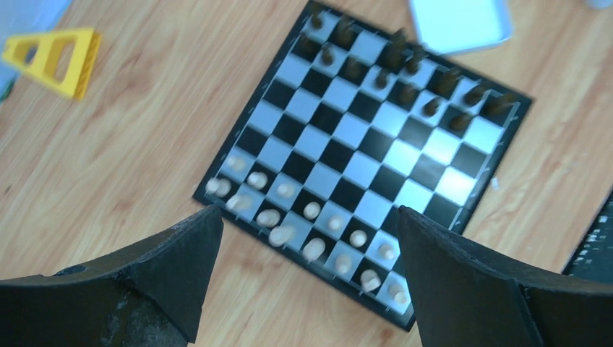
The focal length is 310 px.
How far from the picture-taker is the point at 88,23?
0.430 meters

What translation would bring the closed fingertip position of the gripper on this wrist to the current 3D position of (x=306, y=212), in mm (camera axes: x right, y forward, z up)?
(-4, 191, -21)

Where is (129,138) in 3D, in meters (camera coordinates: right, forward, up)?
(-0.236, 0.401, 0.049)

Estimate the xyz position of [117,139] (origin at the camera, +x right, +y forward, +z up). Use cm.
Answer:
(-25.3, 40.3, 4.9)

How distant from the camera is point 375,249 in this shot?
0.333 m

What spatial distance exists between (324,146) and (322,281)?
0.152 metres

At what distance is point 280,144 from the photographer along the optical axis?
0.359 m

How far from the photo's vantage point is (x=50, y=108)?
42.0 cm

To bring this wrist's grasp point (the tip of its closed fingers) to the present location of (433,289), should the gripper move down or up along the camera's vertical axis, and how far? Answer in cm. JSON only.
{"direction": "down", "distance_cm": 2.1}

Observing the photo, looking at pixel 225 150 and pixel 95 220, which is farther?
pixel 95 220

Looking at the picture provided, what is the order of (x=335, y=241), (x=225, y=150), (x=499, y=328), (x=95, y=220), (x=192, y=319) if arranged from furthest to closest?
(x=95, y=220), (x=225, y=150), (x=335, y=241), (x=192, y=319), (x=499, y=328)

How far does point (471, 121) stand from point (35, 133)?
0.552m

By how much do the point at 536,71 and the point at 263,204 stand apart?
0.345m

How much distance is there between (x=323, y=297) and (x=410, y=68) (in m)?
0.272

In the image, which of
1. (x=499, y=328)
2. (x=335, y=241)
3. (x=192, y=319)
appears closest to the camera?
(x=499, y=328)

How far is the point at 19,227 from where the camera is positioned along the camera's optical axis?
404 millimetres

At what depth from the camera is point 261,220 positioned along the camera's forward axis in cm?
34.5

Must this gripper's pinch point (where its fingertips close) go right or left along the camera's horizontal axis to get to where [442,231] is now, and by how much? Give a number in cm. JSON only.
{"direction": "right", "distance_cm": 4.7}

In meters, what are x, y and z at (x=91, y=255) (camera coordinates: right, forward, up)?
(-0.276, 0.387, -0.099)

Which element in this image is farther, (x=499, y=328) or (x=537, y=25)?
(x=537, y=25)

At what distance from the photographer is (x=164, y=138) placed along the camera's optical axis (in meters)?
0.395

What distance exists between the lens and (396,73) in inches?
13.92

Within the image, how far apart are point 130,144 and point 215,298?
0.223 meters

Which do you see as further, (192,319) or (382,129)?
(382,129)

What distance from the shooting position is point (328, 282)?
33.6 cm

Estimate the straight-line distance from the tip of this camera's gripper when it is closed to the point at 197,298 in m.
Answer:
0.060
